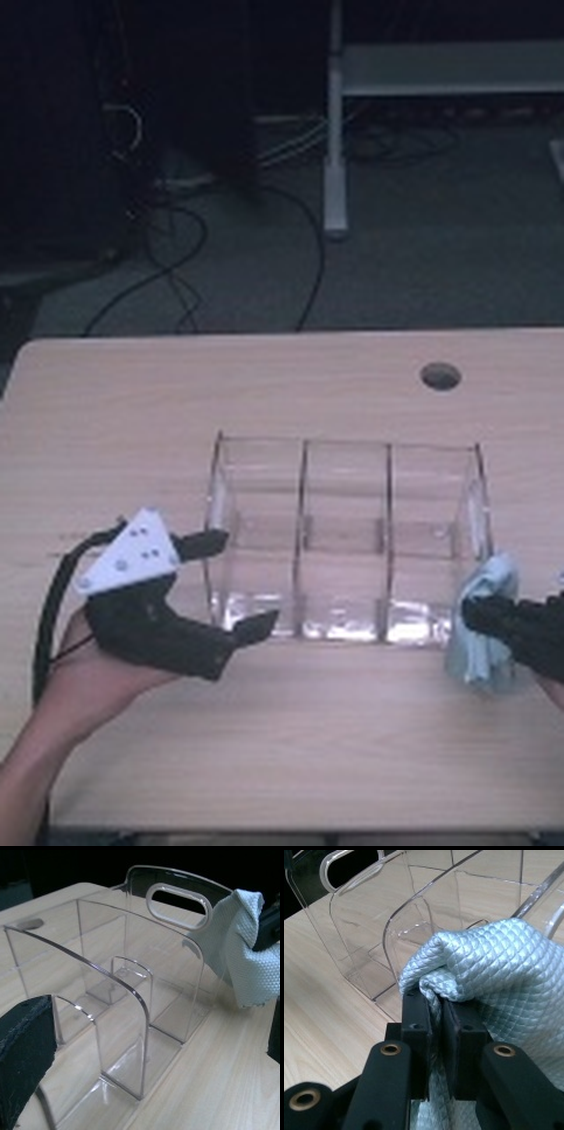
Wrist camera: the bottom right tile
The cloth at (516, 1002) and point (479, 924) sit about 276 mm from each other.
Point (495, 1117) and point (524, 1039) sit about 34 mm from each other.
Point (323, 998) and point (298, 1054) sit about 79 mm from each other.
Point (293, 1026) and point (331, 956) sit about 128 mm from each other.
